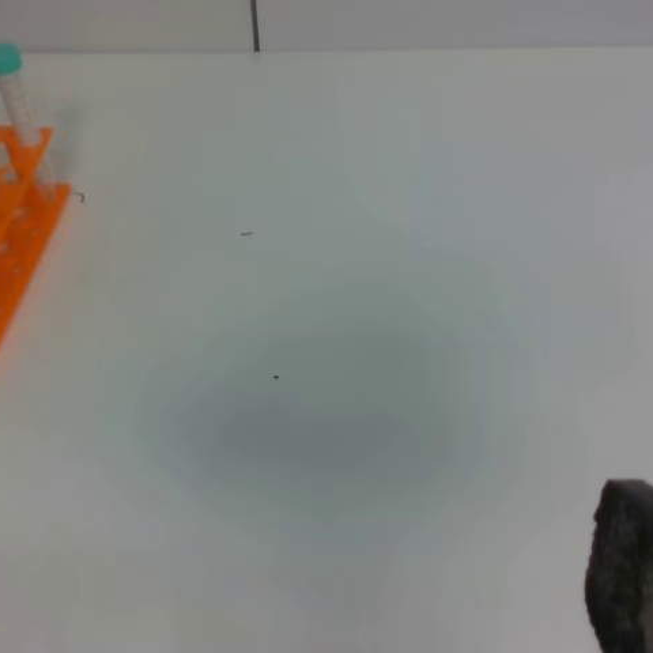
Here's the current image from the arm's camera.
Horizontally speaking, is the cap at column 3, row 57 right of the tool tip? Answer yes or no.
no

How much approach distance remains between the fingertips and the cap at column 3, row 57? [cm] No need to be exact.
42

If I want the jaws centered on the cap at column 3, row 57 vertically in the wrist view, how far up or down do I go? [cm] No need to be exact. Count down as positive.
-4

